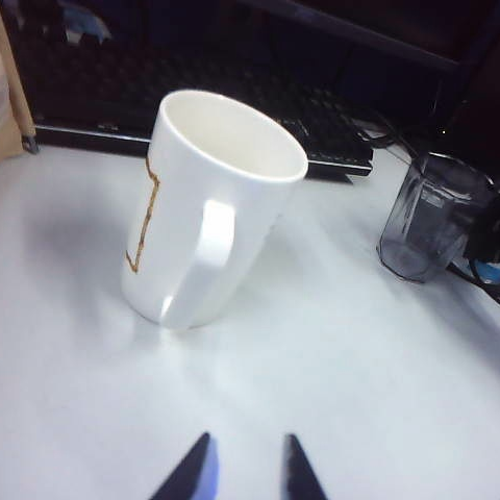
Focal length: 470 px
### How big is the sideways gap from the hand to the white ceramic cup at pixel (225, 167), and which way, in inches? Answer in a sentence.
The lateral offset of the white ceramic cup at pixel (225, 167) from the gripper fingertips is 1.0 in to the left.

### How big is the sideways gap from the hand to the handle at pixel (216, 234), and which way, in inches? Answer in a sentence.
The lateral offset of the handle at pixel (216, 234) from the gripper fingertips is 1.1 in to the left.

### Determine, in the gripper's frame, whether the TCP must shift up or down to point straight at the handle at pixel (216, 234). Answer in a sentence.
In the gripper's own frame, the vertical direction toward the handle at pixel (216, 234) is down.

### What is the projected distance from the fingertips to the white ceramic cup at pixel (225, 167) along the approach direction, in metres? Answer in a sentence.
Depth-wise, along the approach, the white ceramic cup at pixel (225, 167) lies in front of the fingers by 0.146 m.

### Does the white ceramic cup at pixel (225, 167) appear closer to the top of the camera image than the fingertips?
Yes.

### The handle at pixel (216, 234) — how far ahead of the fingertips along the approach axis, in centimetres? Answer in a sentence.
Counting only the direction the gripper points, the handle at pixel (216, 234) is ahead of the jaw tips by 13.2 cm.

